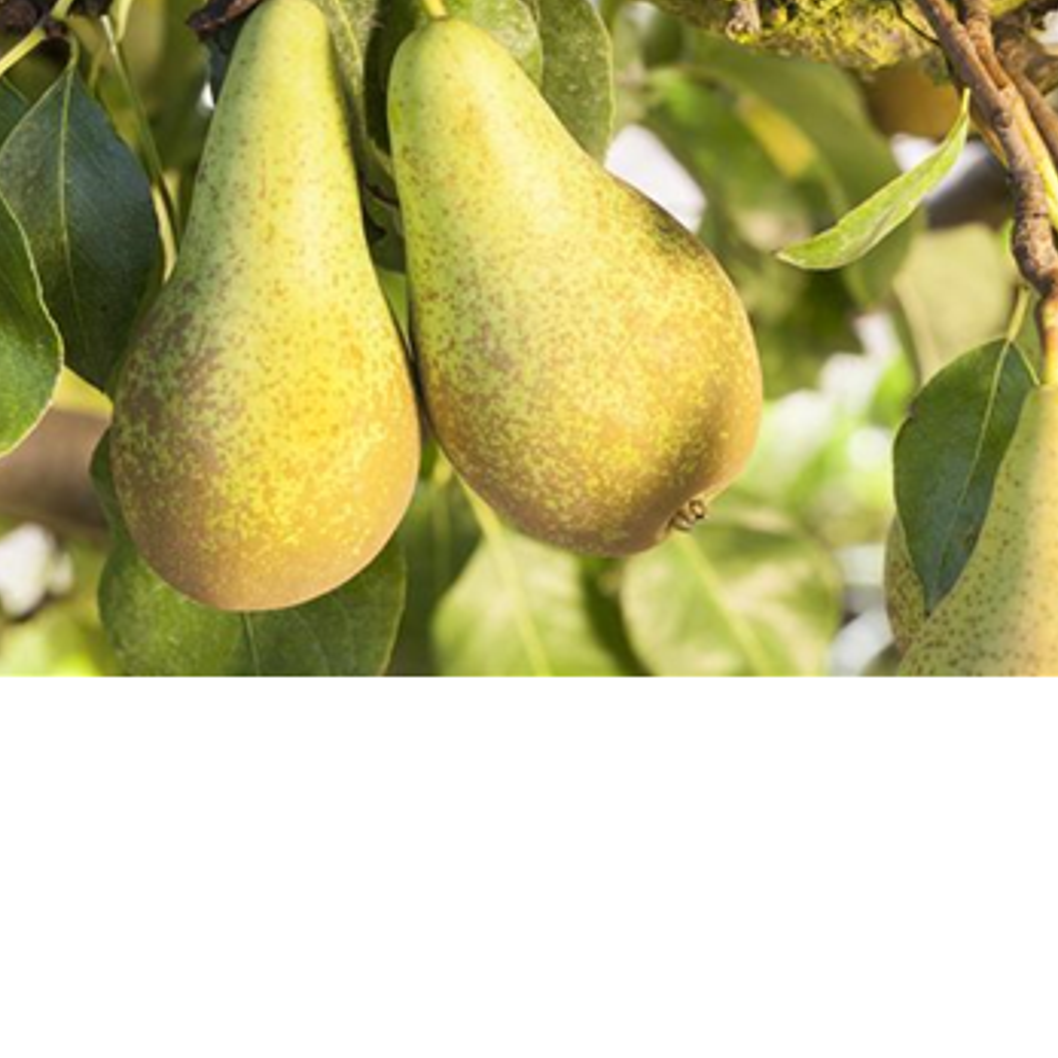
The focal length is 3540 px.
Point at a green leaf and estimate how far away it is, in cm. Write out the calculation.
Pixel: (83, 221)
Endpoints: (53, 83), (108, 382)
Apparent span = √((108 - 53)² + (382 - 83)²) = 304 px
True span ≈ 6.0 cm
Distance from the camera = focal length × true span / apparent span = 3540 × 6.0 / 304 = 69.9 cm
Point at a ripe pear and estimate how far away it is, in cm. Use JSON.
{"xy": [266, 352], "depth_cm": 63.5}
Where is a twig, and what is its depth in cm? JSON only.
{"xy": [971, 74], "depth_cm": 68.5}
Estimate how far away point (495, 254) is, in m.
0.645
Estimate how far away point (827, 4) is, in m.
0.763
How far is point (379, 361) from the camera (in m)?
0.645
